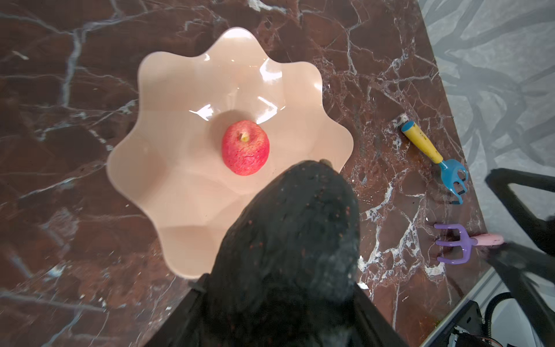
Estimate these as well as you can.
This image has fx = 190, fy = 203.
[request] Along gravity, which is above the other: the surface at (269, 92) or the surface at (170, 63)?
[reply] The surface at (170, 63)
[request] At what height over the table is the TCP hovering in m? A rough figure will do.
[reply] Roughly 0.17 metres
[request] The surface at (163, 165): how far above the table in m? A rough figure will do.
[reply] Roughly 0.03 metres
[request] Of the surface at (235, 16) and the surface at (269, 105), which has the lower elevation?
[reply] The surface at (235, 16)
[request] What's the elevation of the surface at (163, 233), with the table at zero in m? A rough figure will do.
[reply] Roughly 0.05 metres
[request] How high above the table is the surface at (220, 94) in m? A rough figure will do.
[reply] Roughly 0.03 metres
